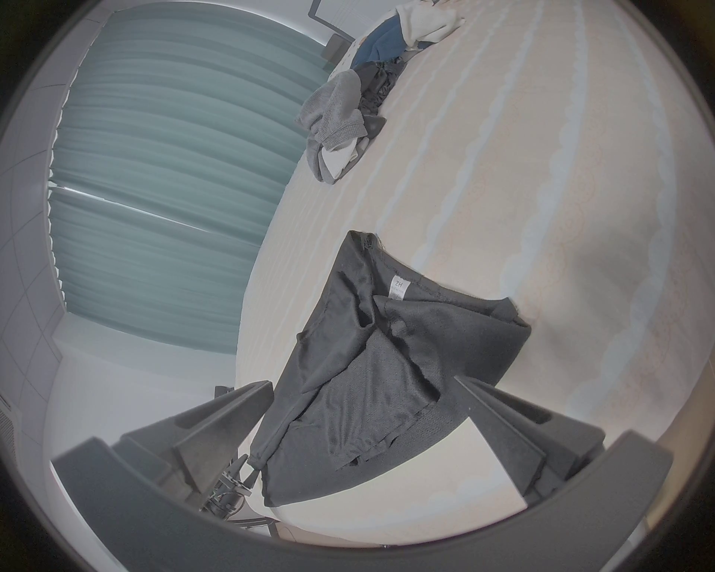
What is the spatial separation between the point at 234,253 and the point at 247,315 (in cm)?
87.4

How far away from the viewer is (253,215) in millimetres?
1422

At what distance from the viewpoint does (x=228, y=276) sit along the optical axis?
1650 mm

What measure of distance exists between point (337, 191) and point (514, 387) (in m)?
0.382

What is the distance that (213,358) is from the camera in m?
2.030

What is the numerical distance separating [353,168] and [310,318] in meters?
0.274

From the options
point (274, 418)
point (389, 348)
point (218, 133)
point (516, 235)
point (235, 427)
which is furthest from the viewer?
point (218, 133)

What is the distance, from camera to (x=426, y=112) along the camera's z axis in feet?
0.637

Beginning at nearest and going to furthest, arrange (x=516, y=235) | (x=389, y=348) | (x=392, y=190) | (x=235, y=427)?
(x=235, y=427) < (x=516, y=235) < (x=389, y=348) < (x=392, y=190)

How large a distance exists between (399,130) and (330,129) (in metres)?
0.118

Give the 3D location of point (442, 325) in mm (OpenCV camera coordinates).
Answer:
(56, 26, 120)

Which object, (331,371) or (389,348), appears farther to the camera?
(331,371)

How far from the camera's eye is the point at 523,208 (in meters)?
0.097

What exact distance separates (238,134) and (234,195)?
463 mm

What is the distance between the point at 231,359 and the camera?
2.178 meters

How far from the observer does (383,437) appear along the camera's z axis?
0.127m

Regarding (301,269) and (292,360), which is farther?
(301,269)

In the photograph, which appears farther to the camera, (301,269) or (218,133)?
(218,133)

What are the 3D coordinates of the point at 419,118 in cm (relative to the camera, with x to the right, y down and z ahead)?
(8.4, -22.6, 20.3)

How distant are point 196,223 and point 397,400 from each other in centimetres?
185.2

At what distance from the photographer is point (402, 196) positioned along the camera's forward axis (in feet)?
0.652

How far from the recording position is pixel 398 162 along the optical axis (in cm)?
21.9

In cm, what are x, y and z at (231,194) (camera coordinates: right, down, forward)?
(-97.6, -71.7, 125.1)
